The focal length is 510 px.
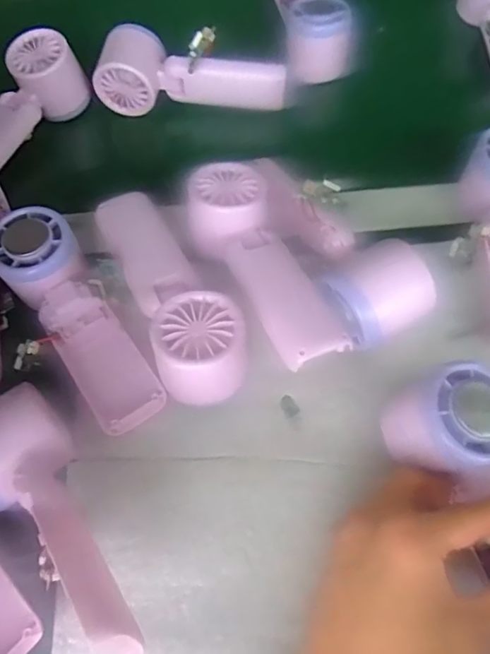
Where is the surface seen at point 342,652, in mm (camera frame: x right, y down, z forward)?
(41, 138, 217)

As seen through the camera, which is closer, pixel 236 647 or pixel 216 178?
pixel 236 647

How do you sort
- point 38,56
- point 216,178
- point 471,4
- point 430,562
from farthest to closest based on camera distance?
1. point 471,4
2. point 38,56
3. point 216,178
4. point 430,562

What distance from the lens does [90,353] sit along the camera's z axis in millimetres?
337

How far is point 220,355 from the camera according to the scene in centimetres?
28.8

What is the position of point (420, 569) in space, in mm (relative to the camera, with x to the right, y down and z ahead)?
(74, 103, 218)

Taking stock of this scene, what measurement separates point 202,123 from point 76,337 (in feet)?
0.875

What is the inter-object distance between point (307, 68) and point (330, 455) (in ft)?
1.164

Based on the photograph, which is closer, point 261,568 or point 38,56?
point 261,568

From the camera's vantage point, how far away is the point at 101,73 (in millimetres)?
440

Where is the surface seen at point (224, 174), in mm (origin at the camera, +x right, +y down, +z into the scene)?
(-14, -107, 360)

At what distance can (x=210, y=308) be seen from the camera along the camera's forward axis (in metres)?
0.304

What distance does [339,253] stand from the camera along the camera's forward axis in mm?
336

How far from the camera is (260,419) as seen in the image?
32.7 cm

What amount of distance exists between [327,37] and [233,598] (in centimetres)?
45.3

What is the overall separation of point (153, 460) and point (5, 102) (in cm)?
33.2

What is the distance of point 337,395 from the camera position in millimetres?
335

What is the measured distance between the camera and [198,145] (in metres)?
0.513

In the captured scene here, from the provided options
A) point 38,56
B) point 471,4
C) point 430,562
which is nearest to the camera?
point 430,562

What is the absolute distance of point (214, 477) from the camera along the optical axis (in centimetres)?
30.8

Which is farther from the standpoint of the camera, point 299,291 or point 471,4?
point 471,4

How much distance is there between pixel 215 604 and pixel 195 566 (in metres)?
0.022

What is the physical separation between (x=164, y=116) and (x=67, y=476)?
34.7 cm
